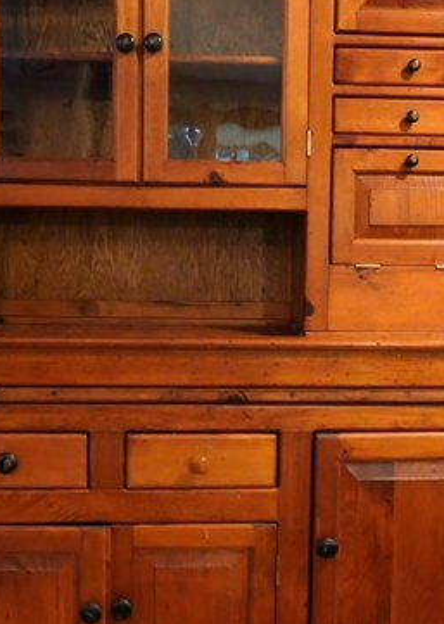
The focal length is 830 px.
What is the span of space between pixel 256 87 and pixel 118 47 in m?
0.28

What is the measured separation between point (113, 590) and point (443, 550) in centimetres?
63

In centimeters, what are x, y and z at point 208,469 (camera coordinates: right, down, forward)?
(-3, 29, 154)

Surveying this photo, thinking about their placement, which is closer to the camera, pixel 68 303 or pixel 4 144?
pixel 4 144

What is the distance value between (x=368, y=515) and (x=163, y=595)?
418 millimetres

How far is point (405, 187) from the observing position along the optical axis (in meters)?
1.63

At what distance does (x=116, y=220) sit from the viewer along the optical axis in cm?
193

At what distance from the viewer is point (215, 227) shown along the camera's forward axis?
1.94 metres

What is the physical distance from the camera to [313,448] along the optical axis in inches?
61.4

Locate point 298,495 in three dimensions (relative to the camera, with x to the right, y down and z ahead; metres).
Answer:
(0.14, 0.35, 1.56)

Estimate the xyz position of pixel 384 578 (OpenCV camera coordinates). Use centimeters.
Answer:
(31, 51, 158)

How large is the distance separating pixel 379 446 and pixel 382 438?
0.02 m

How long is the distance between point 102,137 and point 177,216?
35 centimetres

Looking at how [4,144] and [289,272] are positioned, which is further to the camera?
[289,272]

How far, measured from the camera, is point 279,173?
162cm

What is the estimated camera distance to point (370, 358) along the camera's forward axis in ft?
5.06

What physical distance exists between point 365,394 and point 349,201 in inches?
14.9

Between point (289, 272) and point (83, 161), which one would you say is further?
point (289, 272)

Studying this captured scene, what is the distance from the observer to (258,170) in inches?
63.9

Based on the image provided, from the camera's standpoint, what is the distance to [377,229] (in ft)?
5.37

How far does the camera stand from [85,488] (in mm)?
1541
